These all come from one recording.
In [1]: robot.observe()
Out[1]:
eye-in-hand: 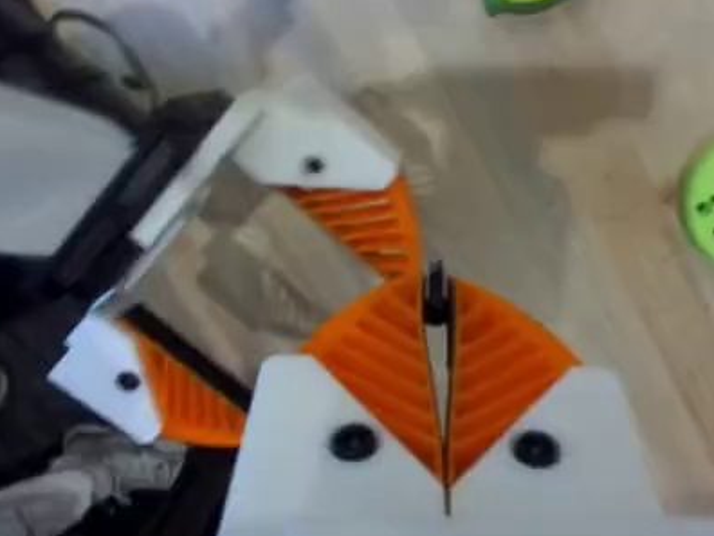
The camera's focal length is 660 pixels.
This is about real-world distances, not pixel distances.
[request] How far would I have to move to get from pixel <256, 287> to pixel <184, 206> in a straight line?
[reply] 212 mm.
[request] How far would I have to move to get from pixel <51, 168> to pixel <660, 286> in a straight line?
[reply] 367 mm.
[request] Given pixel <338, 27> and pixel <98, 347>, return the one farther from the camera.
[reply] Pixel <338, 27>.
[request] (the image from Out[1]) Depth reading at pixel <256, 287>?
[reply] 468 mm.
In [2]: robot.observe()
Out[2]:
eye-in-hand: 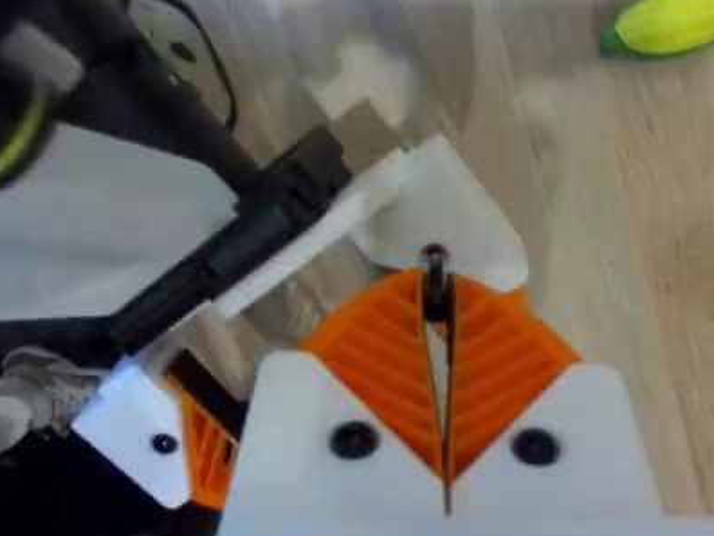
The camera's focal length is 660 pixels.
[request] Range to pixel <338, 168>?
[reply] 226 mm.
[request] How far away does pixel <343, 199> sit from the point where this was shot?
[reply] 202 mm.
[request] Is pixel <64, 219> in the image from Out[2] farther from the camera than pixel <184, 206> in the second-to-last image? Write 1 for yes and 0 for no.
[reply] 0
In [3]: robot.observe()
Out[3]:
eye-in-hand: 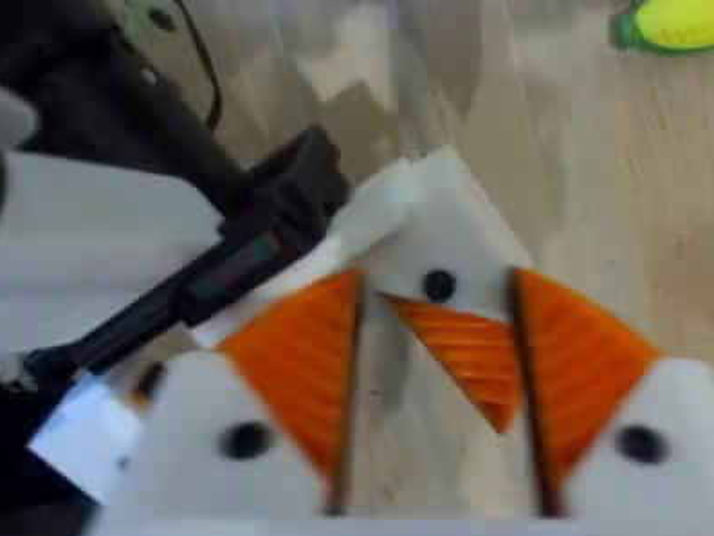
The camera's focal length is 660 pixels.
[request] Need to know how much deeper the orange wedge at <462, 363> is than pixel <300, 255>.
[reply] 34 mm.
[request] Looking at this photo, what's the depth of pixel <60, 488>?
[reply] 1528 mm.
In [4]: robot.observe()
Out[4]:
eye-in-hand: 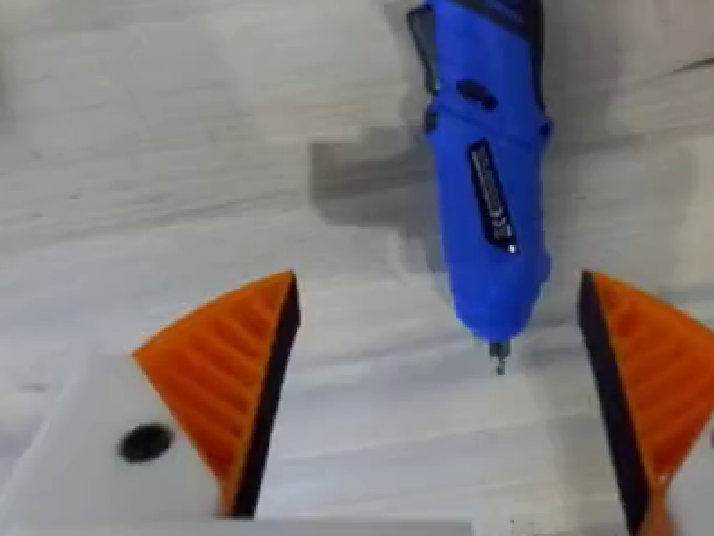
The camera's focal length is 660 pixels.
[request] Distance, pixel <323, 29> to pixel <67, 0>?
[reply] 109 mm.
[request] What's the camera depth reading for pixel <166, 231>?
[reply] 336 mm.
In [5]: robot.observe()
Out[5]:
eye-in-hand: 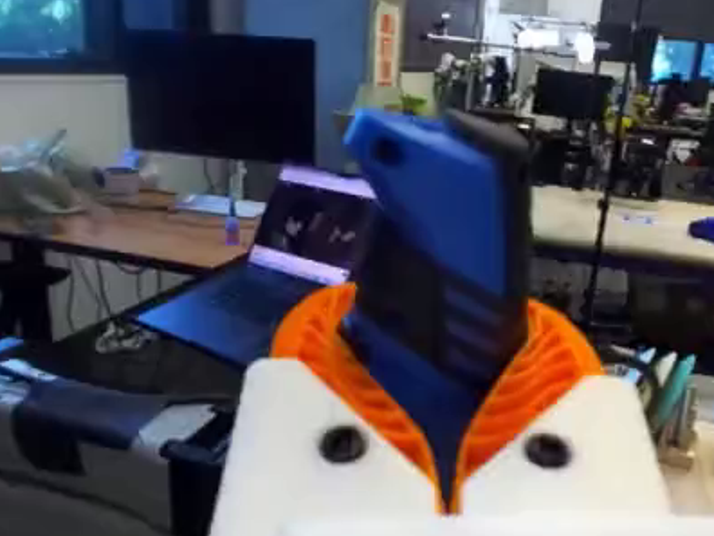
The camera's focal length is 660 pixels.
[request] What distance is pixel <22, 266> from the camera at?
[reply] 2055 mm.
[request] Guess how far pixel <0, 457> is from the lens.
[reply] 440 mm.
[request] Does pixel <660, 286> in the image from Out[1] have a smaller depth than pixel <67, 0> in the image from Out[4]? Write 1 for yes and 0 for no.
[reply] 0
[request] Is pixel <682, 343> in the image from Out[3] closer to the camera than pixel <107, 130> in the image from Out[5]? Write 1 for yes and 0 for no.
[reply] 1
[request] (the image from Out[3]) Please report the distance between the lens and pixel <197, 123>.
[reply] 204 mm.
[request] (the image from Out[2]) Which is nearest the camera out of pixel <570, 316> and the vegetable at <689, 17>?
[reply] The vegetable at <689, 17>.
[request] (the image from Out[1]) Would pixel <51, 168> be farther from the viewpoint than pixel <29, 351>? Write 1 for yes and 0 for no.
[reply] 0
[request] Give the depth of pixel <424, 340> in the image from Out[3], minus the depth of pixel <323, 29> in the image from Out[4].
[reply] -84 mm.
